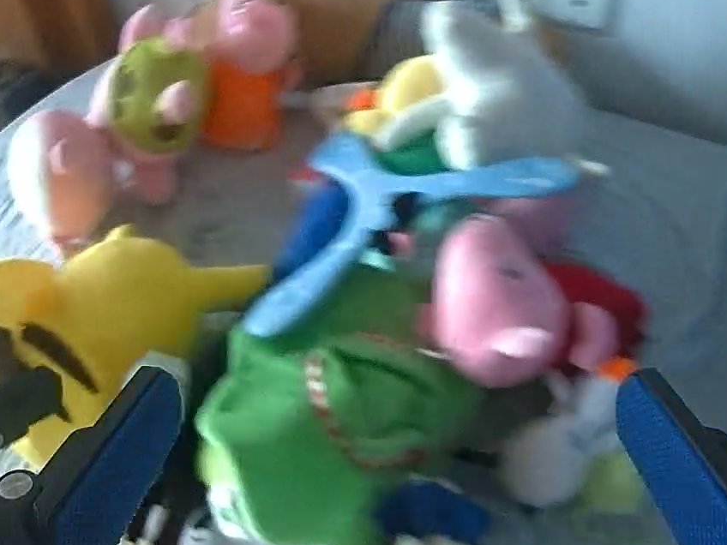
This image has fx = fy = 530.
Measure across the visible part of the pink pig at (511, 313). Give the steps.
Physical size ≈ 9.1 cm
Edges: (459, 371), (548, 274)
Apparent size = sqrt((548 - 459)^2 + (371 - 274)^2) = 132 px
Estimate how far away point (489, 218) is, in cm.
37.4
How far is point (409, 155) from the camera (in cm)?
47.5
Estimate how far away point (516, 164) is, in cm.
40.2
